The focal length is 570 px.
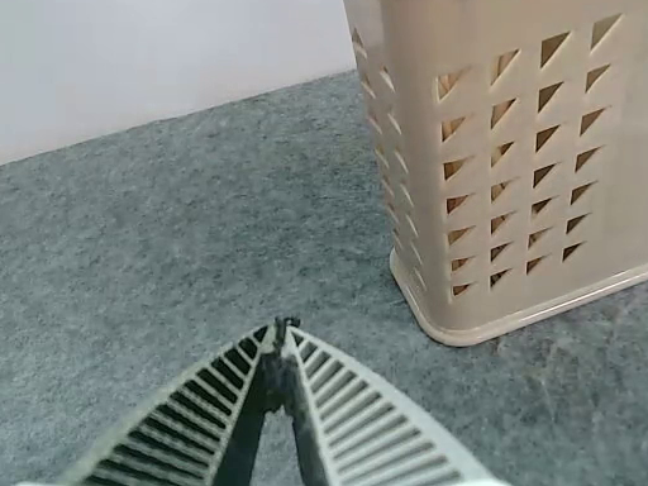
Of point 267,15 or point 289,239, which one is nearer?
point 289,239

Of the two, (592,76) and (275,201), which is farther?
(275,201)

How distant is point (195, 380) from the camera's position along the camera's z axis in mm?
108

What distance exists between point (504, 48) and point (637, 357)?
14.2 centimetres

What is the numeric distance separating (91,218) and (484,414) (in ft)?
0.935

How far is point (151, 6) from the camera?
0.412 meters

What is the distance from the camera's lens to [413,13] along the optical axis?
0.151 metres

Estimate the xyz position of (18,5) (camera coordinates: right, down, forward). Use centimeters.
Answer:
(-21.7, -16.9, 39.9)

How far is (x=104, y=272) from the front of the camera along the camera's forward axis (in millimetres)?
341

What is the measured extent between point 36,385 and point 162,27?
27.1 centimetres

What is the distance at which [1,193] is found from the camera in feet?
1.430

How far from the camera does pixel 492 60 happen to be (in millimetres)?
163

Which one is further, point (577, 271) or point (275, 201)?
point (275, 201)

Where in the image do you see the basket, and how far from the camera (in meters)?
[501, 130], 0.181 meters

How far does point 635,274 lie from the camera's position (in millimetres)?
255

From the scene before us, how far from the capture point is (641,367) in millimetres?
229

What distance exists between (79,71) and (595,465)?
1.384 feet

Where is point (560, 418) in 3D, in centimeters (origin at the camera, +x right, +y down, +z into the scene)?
(8.9, 6.6, 22.1)
